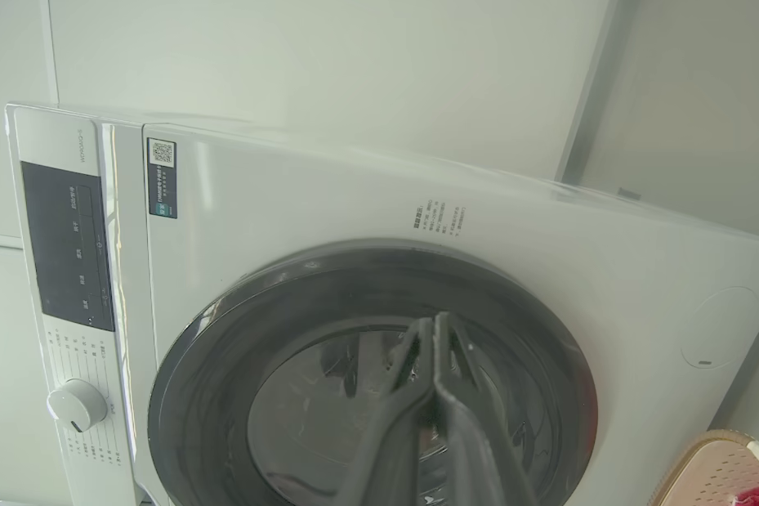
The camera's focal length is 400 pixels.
In the real world, how wide is the white knob? 49 mm
What is the depth value of the washing machine? 349 mm
